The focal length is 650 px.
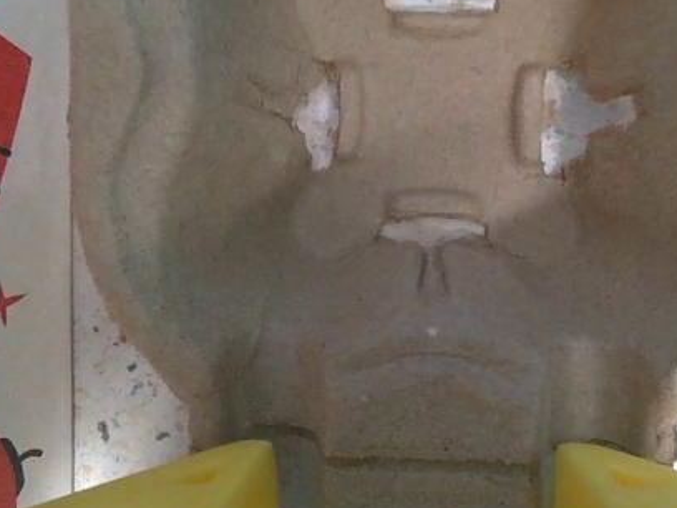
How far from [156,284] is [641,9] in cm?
8.9

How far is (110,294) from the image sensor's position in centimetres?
8.8

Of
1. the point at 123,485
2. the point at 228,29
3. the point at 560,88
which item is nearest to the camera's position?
the point at 123,485

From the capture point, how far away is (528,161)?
0.128m

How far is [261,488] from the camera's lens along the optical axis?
0.287 ft

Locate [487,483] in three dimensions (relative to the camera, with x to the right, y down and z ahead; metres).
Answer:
(0.020, 0.030, 0.084)

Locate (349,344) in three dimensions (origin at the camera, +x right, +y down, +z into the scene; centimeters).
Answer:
(0.2, 1.2, 8.6)

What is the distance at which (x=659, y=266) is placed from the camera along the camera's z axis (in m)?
0.093

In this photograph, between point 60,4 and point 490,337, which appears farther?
point 60,4

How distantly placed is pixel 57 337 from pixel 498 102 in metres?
0.104

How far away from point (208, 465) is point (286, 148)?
0.056 metres

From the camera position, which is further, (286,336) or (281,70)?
(281,70)

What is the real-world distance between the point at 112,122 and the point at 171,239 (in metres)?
0.017

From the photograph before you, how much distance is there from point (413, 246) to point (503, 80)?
40 millimetres

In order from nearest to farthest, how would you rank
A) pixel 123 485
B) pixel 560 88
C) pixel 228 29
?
pixel 123 485 → pixel 228 29 → pixel 560 88

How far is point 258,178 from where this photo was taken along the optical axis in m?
0.110

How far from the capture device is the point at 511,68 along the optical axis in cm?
12.7

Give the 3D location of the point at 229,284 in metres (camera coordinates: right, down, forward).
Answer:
(-0.016, 0.005, 0.098)

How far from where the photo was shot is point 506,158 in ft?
0.421

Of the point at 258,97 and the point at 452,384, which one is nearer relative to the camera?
the point at 452,384

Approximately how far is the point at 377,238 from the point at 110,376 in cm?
6.4

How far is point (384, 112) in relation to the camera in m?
0.131

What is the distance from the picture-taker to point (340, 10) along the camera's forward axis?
0.421ft
